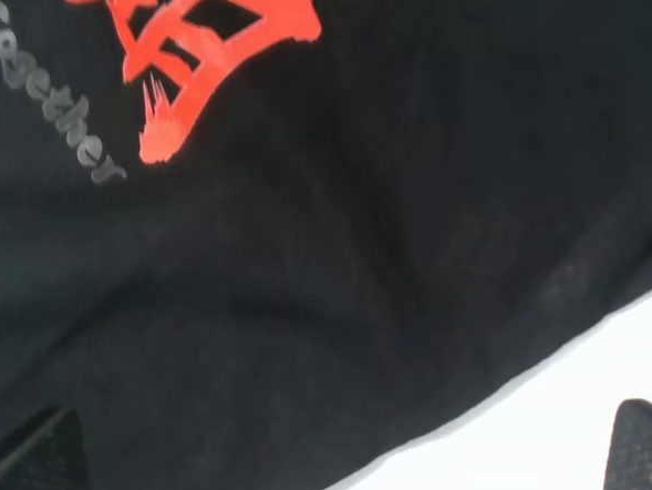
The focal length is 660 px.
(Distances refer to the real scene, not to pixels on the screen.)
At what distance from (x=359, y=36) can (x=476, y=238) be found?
62mm

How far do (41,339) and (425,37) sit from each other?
151 millimetres

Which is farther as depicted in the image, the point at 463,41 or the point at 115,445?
the point at 115,445

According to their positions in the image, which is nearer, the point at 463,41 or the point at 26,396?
the point at 463,41

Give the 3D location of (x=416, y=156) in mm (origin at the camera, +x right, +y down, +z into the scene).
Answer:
(24, -23, 178)

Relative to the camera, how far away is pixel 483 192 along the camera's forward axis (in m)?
0.176

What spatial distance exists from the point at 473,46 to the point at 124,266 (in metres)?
0.119

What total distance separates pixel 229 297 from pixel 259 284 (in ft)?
0.035

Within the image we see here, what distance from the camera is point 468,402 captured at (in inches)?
7.39

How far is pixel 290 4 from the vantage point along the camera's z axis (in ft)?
0.584

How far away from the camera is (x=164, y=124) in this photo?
193 millimetres

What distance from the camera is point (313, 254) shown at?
0.620 ft

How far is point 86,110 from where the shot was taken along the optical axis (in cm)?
19.9

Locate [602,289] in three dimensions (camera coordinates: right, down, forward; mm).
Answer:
(71, 12, 173)

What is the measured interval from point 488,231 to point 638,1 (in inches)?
2.51

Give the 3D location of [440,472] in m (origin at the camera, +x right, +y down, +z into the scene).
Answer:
(0.033, 0.066, 0.194)

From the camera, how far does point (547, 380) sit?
18.1 centimetres

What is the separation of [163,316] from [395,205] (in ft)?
0.263

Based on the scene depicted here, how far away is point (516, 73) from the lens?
6.62 inches

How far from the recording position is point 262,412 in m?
0.203
